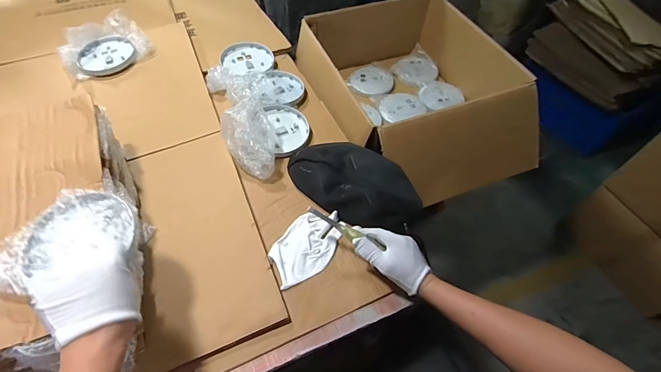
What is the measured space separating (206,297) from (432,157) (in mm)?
514

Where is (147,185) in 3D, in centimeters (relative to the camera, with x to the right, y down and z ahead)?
(-35.3, -0.1, 65.6)

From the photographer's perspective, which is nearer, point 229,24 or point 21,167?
point 21,167

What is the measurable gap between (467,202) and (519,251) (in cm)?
25.2

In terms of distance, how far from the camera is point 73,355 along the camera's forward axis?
325 millimetres

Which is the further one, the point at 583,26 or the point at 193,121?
the point at 583,26

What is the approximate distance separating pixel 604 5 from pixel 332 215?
149.1 cm

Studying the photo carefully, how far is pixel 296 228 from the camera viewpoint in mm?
621

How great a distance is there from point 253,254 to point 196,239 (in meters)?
0.106

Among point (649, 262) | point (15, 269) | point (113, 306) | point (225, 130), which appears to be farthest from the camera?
point (649, 262)

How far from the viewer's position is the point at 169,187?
0.656m

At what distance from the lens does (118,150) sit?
61.8 cm

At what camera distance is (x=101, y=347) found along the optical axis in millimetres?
334

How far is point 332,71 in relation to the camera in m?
0.817

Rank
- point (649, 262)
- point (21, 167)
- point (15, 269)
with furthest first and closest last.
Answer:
point (649, 262), point (21, 167), point (15, 269)

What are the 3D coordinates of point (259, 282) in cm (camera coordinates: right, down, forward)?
(-11.5, 15.6, 55.1)

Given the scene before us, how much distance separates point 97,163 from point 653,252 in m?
1.385

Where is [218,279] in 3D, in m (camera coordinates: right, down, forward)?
(-0.181, 0.152, 0.553)

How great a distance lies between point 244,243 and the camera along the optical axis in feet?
1.925

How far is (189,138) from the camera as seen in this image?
28.82 inches

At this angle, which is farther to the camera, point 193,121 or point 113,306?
point 193,121

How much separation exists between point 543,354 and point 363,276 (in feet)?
0.873

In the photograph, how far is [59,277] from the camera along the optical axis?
0.354 metres
